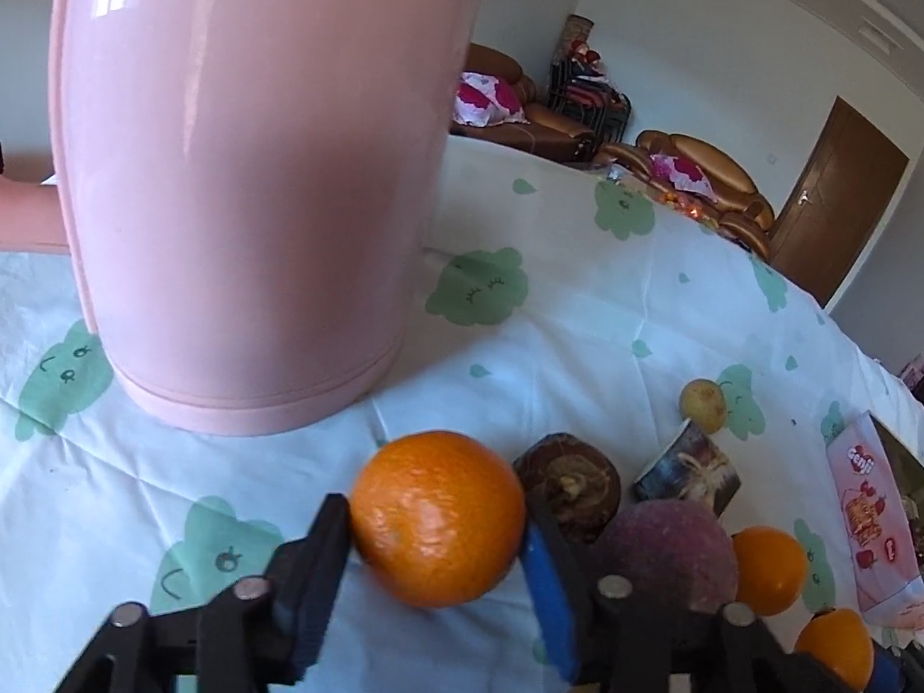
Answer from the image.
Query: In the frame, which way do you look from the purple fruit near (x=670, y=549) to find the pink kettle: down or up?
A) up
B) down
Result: A)
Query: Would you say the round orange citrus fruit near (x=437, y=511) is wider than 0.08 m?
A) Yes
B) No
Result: B)
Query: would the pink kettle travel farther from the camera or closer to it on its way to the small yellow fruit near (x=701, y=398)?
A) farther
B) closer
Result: A)
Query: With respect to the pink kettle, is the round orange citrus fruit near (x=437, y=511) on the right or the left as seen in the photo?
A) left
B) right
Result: B)
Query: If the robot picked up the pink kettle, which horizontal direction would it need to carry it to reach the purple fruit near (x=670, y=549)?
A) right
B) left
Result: A)
